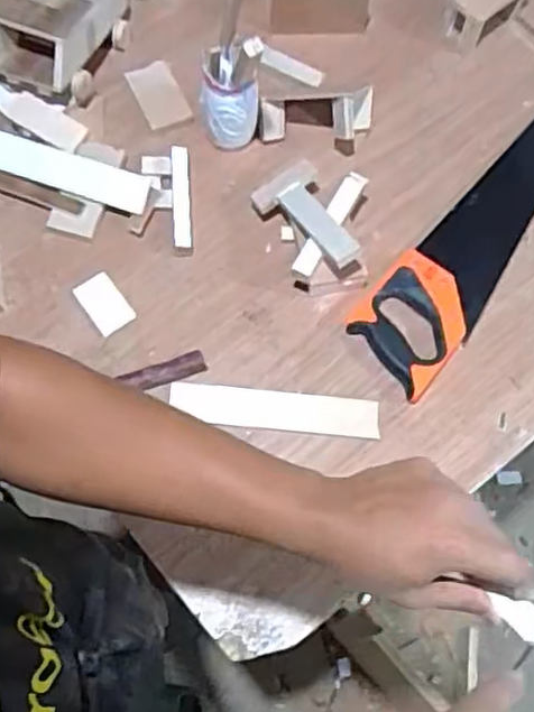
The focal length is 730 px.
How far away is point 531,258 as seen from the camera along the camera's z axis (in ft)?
2.88

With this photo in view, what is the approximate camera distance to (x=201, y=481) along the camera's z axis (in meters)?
0.43

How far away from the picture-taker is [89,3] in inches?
37.52

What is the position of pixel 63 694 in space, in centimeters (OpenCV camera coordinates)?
(-11.3, 18.8, 37.5)

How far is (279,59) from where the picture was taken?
0.95 meters

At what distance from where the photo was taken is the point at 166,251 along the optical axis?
86.7cm

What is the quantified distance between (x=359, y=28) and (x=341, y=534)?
76.5 centimetres

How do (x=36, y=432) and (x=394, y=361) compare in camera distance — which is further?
(x=394, y=361)

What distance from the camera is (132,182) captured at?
869mm

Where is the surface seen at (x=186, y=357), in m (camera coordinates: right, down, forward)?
(-0.088, 0.006, 0.796)

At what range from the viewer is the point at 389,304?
0.84 m

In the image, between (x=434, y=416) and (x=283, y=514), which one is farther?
(x=434, y=416)

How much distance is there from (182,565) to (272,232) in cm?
39.6

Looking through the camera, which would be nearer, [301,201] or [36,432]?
[36,432]

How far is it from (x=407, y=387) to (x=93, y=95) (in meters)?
0.51

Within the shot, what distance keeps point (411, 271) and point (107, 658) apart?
1.762 ft

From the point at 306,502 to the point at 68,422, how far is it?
0.489 feet

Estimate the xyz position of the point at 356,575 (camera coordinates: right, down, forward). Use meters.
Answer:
(0.054, 0.135, 0.427)

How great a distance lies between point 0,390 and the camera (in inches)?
16.24

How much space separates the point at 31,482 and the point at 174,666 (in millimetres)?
1072

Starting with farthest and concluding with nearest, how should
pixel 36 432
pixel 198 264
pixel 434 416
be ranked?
pixel 198 264 → pixel 434 416 → pixel 36 432

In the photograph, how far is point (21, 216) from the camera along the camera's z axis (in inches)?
34.17

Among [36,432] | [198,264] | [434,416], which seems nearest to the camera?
[36,432]
